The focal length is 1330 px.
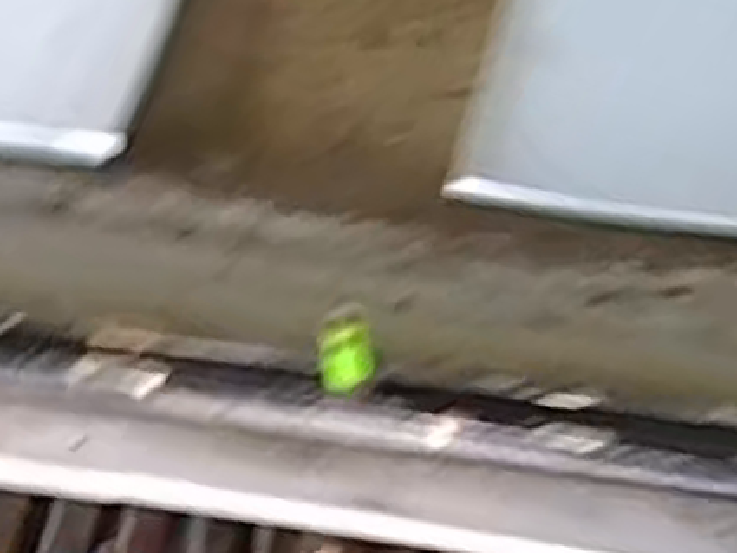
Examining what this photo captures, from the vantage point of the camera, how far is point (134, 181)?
0.65 meters

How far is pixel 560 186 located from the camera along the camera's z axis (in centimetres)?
62.5

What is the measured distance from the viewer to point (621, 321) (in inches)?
23.48

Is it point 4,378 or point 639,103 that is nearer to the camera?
point 4,378

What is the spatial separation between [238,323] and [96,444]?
3.50 inches

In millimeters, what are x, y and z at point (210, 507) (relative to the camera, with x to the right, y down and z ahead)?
(-67, 98, 565)

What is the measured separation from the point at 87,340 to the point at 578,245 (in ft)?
0.75

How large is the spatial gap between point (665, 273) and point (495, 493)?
0.14 meters

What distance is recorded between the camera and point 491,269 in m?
0.61

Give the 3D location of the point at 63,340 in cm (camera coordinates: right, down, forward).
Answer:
(-13.0, 2.7, 56.3)

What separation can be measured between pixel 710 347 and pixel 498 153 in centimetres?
13.3

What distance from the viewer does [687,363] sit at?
59.2 cm

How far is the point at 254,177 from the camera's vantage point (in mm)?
648

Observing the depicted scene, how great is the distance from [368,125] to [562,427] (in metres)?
0.21

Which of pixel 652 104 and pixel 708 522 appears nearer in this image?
pixel 708 522

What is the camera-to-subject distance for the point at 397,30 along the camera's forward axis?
70.0cm

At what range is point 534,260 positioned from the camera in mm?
618

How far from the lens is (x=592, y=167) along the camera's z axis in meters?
0.63

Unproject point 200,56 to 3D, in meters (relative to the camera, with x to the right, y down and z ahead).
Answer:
(-0.088, -0.115, 0.694)

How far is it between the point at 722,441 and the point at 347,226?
20.1 centimetres

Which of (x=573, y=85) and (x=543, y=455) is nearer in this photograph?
(x=543, y=455)
